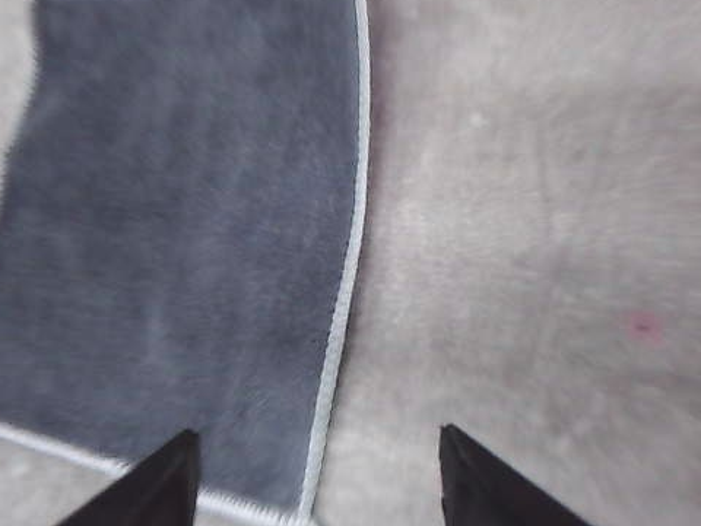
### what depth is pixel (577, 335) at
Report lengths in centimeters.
22.1 cm, roughly.

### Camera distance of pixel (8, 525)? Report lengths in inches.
Roughly 11.6 in from the viewpoint.

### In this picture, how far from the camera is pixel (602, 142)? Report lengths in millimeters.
It's roughly 237 mm from the lens.

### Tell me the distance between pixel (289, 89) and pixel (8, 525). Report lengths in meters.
Around 0.238 m, point to point.

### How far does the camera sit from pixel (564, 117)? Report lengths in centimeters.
It's about 24.5 cm away.

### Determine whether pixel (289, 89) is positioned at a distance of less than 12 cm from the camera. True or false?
false

